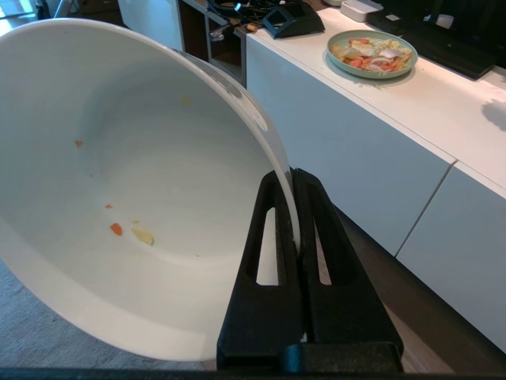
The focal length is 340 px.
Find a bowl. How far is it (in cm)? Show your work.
Pixel: (340, 38)
Edges: (327, 54), (417, 54)
Span in the image = 417 - 327 = 90 px
Actual span ≈ 19.6 cm
Depth = focal length * actual span / span in the image = 340 * 19.6 / 90 = 74.0 cm
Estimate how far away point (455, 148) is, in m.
0.568
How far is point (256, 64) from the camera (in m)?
0.854
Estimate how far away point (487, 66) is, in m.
0.719
